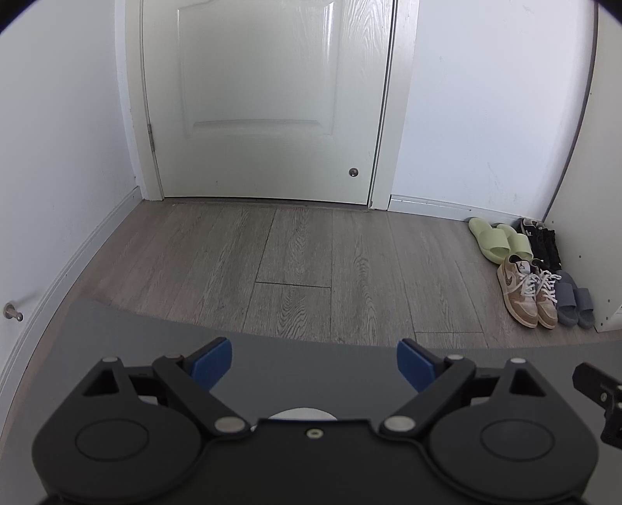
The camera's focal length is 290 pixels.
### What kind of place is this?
An indoor entryway by a door

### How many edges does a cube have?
12 edges

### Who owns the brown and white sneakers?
I can't tell from the photo who owns the sneakers.

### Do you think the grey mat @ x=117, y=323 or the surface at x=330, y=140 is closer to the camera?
grey mat @ x=117, y=323

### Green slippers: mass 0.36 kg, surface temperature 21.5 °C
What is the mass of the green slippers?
The green slippers have a mass of 0.36 kg.

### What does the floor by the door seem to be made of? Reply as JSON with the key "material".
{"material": "wood or wood-look planks"}

